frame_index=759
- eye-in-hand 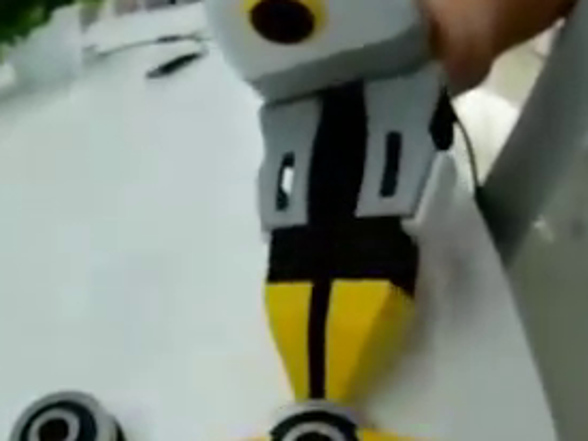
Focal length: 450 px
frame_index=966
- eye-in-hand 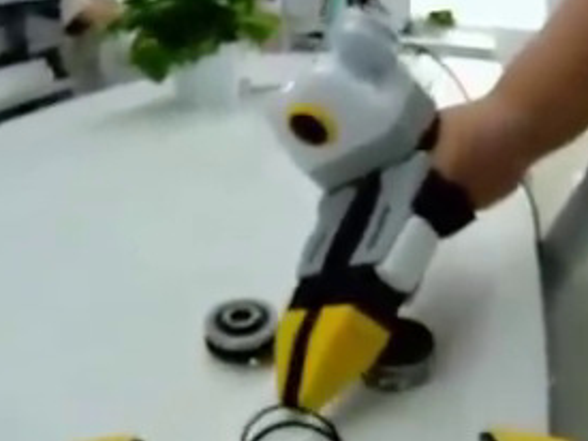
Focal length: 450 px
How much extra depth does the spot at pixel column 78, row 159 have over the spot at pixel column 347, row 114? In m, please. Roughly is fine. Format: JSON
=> {"value_m": 0.41}
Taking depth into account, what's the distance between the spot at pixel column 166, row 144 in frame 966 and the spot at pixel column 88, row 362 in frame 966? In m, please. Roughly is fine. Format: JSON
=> {"value_m": 0.47}
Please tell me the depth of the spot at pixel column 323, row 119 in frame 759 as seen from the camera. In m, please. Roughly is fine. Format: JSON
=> {"value_m": 0.19}
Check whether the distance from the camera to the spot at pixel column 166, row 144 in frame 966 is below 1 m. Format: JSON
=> {"value": true}
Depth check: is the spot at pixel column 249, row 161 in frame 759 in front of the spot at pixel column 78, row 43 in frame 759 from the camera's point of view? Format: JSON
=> {"value": true}
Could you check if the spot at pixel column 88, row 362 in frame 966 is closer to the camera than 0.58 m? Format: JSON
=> {"value": true}
